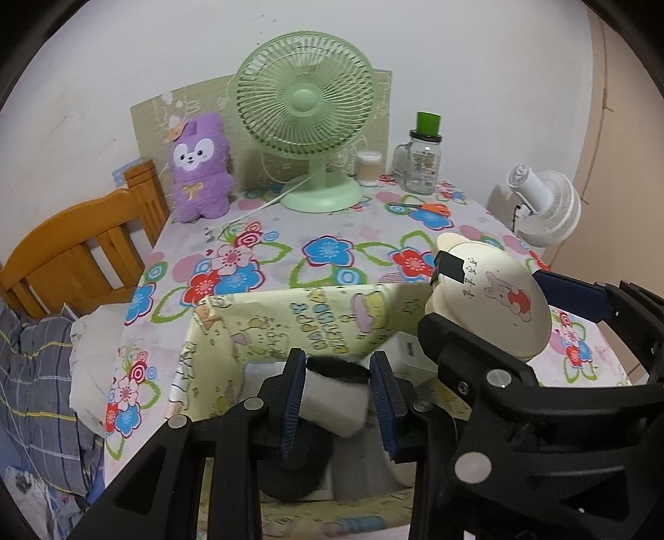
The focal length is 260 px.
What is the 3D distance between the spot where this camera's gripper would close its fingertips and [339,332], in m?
0.072

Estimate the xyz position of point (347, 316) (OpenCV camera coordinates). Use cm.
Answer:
(1.0, 2.0, 19.3)

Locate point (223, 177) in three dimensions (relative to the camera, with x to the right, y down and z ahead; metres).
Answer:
(-0.217, -0.223, 0.434)

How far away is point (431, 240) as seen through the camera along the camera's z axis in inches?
15.59

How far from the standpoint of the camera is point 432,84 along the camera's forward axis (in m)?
0.453

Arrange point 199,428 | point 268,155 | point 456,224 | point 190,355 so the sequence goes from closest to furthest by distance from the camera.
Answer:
point 199,428
point 190,355
point 456,224
point 268,155

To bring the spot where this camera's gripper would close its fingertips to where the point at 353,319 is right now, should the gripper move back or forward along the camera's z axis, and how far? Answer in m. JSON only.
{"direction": "forward", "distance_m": 0.065}

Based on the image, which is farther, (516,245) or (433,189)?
(433,189)

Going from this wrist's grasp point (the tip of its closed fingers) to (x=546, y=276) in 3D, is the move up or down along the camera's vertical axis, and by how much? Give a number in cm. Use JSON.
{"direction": "up", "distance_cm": 4.3}

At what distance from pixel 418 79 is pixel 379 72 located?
10.8 centimetres

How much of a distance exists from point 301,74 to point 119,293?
0.746m

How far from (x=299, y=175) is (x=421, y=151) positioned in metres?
0.290

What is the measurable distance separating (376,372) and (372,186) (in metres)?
0.522

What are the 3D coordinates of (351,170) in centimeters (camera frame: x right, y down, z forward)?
(4.3, -29.9, 58.9)

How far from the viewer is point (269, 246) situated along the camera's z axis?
0.385 m

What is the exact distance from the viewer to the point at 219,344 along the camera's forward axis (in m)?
0.181

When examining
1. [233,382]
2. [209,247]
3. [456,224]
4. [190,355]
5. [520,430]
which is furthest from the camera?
[456,224]

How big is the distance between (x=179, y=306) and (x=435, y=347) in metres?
0.322

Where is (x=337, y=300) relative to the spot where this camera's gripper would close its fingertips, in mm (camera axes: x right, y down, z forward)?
(2, -27, 52)

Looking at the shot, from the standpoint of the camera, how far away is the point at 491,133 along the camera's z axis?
57.6 cm

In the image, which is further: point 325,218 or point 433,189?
point 433,189

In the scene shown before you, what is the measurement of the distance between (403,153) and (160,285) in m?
0.548

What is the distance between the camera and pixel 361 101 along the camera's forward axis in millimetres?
300

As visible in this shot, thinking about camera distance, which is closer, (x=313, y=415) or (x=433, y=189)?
(x=313, y=415)

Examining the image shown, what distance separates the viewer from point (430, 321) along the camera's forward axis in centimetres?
9.1

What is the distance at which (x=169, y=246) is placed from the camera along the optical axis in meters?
0.399

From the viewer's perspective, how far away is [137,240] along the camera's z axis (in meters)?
0.519
